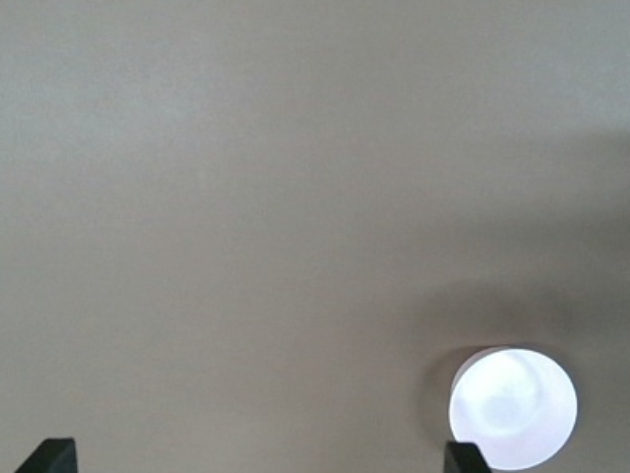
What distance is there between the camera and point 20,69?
1.892 feet

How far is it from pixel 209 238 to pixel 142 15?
21.6cm

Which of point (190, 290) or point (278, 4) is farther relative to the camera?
point (190, 290)

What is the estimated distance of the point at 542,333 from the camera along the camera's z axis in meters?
0.616

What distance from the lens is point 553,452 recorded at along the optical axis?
23.64 inches

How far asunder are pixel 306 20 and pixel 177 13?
0.119 metres

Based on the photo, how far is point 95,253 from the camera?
60.1 cm

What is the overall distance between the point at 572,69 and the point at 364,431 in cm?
40.1

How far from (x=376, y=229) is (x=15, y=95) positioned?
365 mm

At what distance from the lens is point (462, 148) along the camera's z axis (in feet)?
1.936

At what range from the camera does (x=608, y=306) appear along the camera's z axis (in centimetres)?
61.2

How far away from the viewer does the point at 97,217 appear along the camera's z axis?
59.6 cm

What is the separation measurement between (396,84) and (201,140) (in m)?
0.189

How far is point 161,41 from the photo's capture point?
0.574 metres

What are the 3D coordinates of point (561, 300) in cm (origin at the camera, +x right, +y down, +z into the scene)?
(24.0, 6.2, 61.1)

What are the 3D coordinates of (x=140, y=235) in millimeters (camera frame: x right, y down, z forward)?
(-169, -1, 599)

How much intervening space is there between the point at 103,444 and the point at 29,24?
16.41 inches

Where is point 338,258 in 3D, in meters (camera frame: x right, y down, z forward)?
(0.022, 0.021, 0.604)

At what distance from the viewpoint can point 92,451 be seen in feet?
2.065

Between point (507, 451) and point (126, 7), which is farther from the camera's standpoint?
point (507, 451)

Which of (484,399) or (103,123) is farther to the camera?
(484,399)
